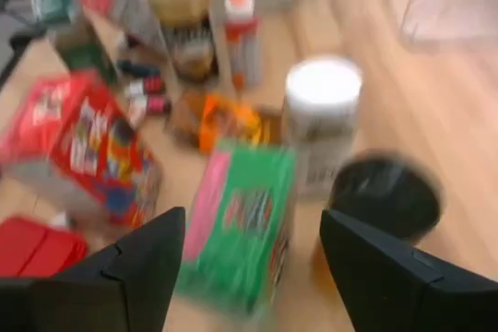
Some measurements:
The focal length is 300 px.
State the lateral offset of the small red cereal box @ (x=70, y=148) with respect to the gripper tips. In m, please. Left: 0.103 meters
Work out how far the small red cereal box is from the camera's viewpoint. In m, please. 0.172 meters
